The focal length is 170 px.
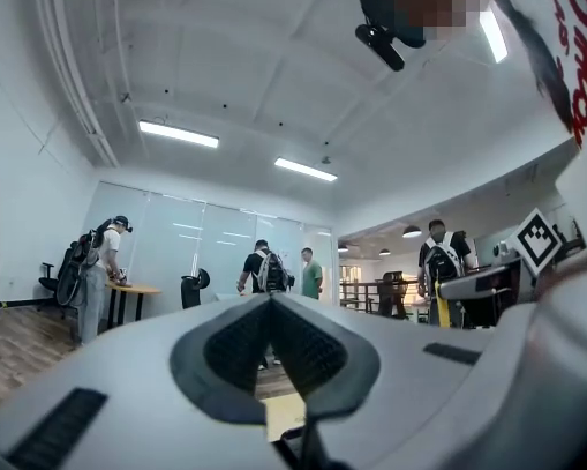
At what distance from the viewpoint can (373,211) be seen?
3570 millimetres

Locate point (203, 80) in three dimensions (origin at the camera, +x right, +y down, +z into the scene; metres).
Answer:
(-1.256, -2.253, 1.716)

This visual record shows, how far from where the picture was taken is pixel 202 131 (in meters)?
2.498

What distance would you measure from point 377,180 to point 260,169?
257.1 centimetres

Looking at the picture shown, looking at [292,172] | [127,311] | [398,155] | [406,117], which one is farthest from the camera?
[292,172]

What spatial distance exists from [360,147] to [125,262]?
483.8 cm

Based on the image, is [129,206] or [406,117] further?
[406,117]

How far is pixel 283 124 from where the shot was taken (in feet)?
8.873

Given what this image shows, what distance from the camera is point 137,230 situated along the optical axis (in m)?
2.182

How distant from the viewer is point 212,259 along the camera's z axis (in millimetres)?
2799

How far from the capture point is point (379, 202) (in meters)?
3.435

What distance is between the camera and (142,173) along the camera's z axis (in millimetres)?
2310

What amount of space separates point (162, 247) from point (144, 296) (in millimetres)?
841

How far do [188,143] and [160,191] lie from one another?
1.169 m

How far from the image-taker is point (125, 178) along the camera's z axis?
2123mm

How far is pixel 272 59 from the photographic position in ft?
5.293

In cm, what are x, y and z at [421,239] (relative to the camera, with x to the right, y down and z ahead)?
(352.9, 20.9, 438.2)

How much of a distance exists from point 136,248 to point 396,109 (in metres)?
4.964

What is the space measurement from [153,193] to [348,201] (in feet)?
13.712

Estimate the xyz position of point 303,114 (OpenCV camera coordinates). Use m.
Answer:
(0.234, -2.024, 2.548)

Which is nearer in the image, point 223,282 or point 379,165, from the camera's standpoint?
point 223,282

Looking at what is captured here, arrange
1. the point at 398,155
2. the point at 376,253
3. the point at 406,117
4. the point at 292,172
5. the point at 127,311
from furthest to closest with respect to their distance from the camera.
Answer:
1. the point at 376,253
2. the point at 292,172
3. the point at 398,155
4. the point at 406,117
5. the point at 127,311
